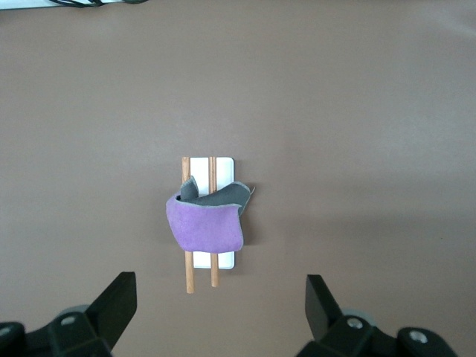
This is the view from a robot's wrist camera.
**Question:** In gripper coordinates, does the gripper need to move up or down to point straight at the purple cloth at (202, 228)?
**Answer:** Down

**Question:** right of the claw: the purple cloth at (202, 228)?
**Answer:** No

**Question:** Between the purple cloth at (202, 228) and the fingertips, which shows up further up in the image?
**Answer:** The purple cloth at (202, 228)

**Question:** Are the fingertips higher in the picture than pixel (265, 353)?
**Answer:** Yes

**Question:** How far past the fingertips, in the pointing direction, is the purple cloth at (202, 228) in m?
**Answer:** 0.332 m

